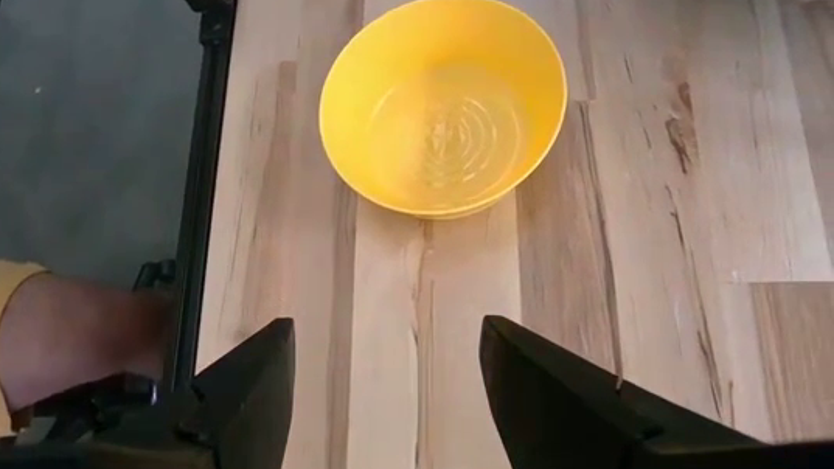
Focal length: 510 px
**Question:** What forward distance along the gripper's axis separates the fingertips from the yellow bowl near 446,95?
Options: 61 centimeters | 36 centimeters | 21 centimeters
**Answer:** 21 centimeters

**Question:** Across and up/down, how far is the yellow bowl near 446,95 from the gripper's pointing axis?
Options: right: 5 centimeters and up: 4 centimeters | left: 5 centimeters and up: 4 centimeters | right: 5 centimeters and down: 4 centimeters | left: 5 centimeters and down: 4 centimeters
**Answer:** right: 5 centimeters and up: 4 centimeters

